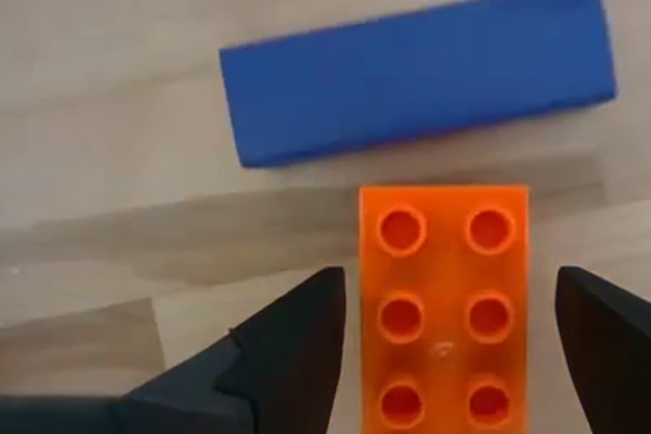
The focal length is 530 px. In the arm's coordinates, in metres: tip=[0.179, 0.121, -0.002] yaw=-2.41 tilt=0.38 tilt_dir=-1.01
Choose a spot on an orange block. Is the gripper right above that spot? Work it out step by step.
Orange block: at (444, 234)
Going straight down, the gripper lands at: (445, 295)
Gap right in the image ~ -0.001 m
Gap up in the image ~ 0.013 m
Image right, in the arm's axes = (cos(yaw), sin(yaw)) = (cos(-2.41), sin(-2.41)) = (-0.744, -0.668)
Image up, in the arm's axes = (-sin(yaw), cos(yaw)) = (0.668, -0.744)
Move = gap right * image right + gap up * image up = -0.001 * (-0.744, -0.668) + 0.013 * (0.668, -0.744) = (0.009, -0.009) m
Target = tip + move = (0.179, 0.121) + (0.009, -0.009) = (0.188, 0.112) m
Length of the move = sqrt(0.009**2 + (-0.009)**2) = 0.013 m
Lined up (within 0.02 m)? 0.013 < 0.02, so yes
